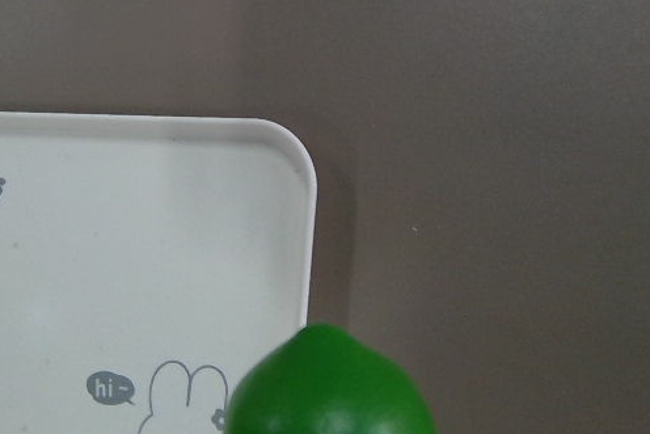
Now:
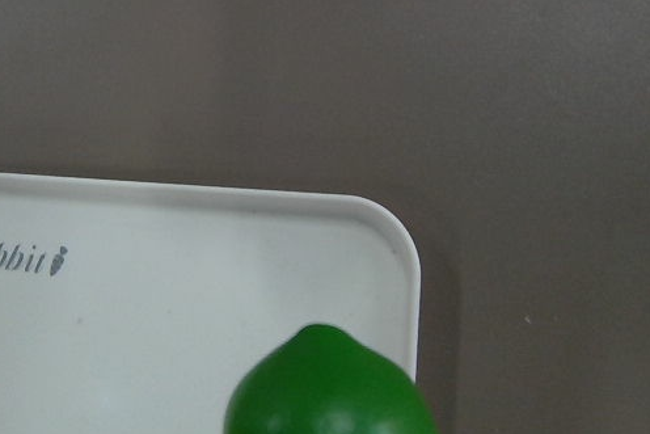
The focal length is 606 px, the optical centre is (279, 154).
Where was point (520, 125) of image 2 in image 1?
[413, 50]
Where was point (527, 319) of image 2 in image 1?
[414, 228]
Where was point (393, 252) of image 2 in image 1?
[296, 171]
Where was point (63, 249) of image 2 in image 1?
[2, 180]
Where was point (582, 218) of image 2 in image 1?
[465, 134]
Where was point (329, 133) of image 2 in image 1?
[242, 64]
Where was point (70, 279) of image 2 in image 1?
[7, 208]
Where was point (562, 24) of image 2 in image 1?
out of view
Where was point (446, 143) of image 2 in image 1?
[346, 69]
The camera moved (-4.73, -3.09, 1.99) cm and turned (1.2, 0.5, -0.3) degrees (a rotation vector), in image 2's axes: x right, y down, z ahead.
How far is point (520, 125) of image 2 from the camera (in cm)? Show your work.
Same point in image 1: (413, 50)
Lens distortion: small
Corrected for the turn = (413, 50) rotated by (-1.2, -0.5, 0.3) degrees = (408, 64)
Parallax in x = 408 - 520 = -112 px
Pixels from centre = 408 - 279 = 129 px
Depth = (focal length × move right - pixels from centre × move ahead) / parallax = (606 × (-4.73) - 129 × 1.99) / (-112) = (-2866.38 - 256.71) / (-112) = -3123.09 / (-112) = 27.9 cm
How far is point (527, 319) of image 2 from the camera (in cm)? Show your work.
Same point in image 1: (414, 228)
Lens distortion: small
Corrected for the turn = (414, 228) rotated by (-1.2, -0.5, 0.3) degrees = (408, 241)
Parallax in x = 408 - 527 = -119 px
Pixels from centre = 408 - 279 = 129 px
Depth = (focal length × move right - pixels from centre × move ahead) / parallax = (606 × (-4.73) - 129 × 1.99) / (-119) = (-2866.38 - 256.71) / (-119) = -3123.09 / (-119) = 26.2 cm
